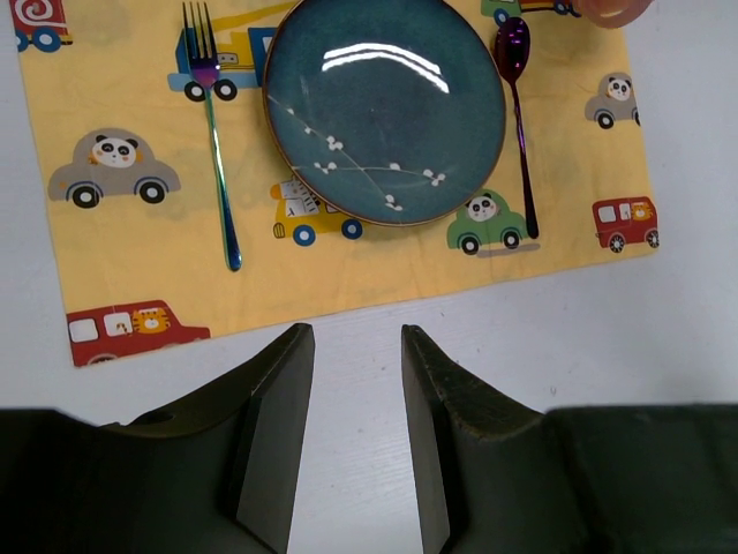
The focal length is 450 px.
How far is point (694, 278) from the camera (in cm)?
49.5
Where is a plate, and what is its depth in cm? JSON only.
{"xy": [385, 97], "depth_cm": 39.8}
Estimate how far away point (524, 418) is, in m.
0.074
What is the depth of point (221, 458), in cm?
6.2
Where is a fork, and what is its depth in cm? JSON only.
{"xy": [198, 29], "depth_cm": 36.2}
